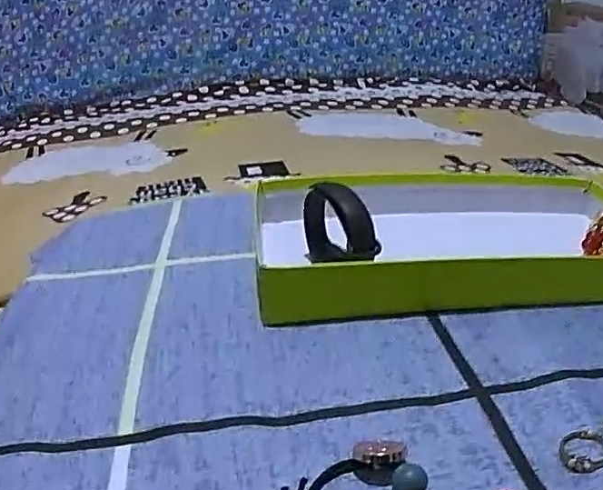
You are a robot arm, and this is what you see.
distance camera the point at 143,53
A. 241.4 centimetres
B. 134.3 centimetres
B
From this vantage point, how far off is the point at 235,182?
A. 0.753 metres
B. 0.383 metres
A
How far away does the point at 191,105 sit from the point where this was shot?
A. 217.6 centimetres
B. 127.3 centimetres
B
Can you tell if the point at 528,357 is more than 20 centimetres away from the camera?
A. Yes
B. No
A
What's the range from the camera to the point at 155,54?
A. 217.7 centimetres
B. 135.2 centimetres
B
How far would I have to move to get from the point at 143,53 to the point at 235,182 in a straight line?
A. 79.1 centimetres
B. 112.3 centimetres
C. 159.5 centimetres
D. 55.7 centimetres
A
